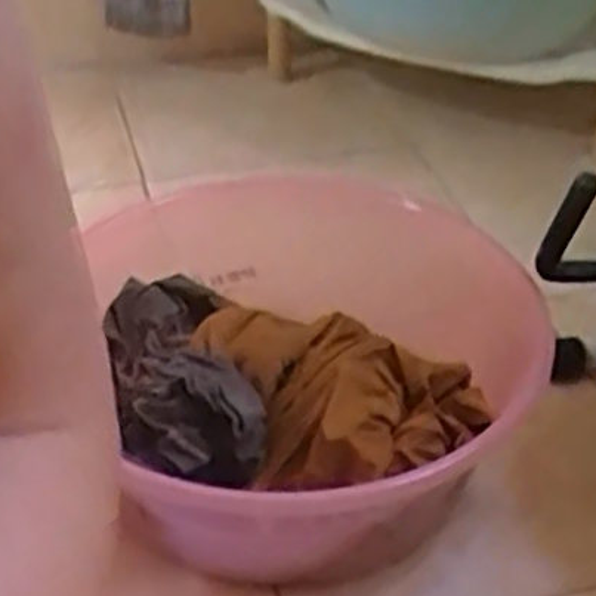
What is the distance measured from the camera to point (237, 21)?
121.4cm

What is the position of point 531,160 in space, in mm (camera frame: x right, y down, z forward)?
(250, -147, 1114)

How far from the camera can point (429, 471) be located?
560 millimetres

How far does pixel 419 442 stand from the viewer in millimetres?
630

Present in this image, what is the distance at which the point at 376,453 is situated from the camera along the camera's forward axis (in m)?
0.604

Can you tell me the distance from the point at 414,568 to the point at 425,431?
9.8 centimetres

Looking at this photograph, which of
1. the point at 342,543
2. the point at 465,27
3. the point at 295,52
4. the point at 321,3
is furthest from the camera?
the point at 295,52

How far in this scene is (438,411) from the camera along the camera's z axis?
65.0 centimetres

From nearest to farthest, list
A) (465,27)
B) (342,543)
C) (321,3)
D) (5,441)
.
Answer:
(5,441), (342,543), (465,27), (321,3)

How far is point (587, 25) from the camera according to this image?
1.090m

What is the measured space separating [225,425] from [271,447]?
0.144ft

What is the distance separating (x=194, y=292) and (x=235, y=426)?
184 mm

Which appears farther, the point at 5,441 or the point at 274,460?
the point at 274,460

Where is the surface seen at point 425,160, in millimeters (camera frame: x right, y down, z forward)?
(144, -156, 1177)

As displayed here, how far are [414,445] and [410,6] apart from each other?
580 mm

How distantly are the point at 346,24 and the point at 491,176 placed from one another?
0.228 metres

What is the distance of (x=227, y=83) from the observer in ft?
4.087

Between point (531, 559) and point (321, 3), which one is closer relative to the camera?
point (531, 559)

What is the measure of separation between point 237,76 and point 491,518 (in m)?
0.713

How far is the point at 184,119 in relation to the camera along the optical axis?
1227mm

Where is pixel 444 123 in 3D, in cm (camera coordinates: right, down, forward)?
(16.9, -20.1, 119.9)

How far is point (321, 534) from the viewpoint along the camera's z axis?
60.9cm

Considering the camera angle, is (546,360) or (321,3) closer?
(546,360)
